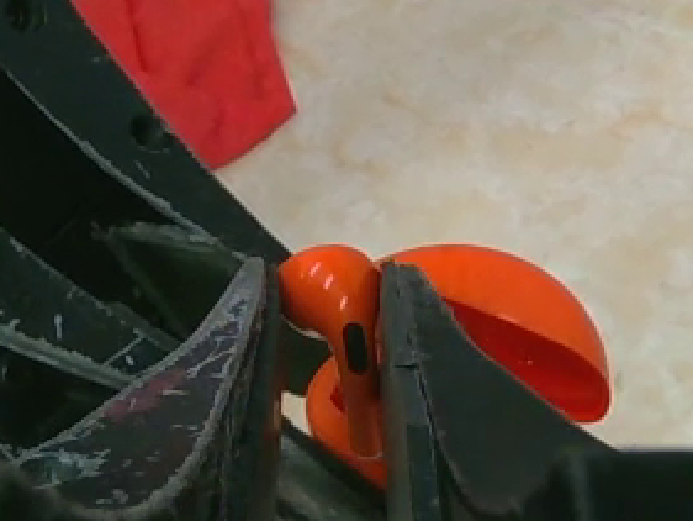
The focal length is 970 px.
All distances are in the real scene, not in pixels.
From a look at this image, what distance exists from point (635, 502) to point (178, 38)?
0.61 metres

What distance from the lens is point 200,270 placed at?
0.19m

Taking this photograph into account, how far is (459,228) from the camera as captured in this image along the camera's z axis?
542mm

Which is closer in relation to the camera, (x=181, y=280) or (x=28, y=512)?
(x=28, y=512)

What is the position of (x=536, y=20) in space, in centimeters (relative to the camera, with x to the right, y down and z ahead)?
(13.0, -16.3, 64.4)

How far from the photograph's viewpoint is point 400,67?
63.4 cm

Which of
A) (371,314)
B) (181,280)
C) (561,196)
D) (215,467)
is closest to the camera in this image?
(215,467)

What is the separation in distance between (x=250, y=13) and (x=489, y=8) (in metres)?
0.17

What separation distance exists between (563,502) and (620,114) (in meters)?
0.57

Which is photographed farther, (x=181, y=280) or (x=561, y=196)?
(x=561, y=196)

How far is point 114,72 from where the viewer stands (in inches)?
7.35

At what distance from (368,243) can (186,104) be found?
0.15m

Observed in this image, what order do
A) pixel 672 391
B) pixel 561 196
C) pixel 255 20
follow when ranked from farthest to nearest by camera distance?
pixel 255 20 → pixel 561 196 → pixel 672 391

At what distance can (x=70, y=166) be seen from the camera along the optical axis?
0.20m

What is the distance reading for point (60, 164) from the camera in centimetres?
19.7

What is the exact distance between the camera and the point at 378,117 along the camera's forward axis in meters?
0.60

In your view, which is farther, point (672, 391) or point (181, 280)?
point (672, 391)

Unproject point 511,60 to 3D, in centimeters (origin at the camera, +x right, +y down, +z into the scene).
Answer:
(10.8, -13.1, 62.2)

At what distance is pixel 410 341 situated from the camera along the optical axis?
110mm

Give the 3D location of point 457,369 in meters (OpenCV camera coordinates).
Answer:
(0.011, 0.011, 0.101)

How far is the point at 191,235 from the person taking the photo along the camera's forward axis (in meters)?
0.18

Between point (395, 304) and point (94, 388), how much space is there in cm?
7.0

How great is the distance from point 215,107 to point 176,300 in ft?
1.36
